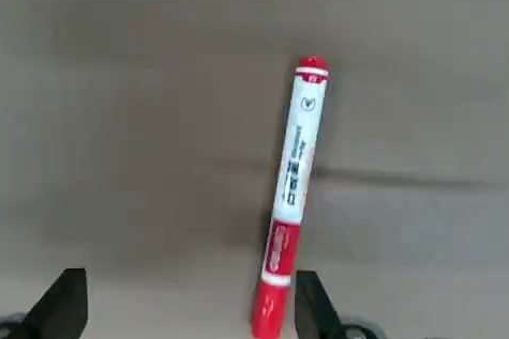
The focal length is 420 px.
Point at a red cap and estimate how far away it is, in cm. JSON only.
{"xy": [271, 299], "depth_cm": 20.3}
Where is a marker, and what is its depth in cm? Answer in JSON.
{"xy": [312, 75], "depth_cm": 19.1}
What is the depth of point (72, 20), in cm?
20.6
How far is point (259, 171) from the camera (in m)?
0.213
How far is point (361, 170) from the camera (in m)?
0.213
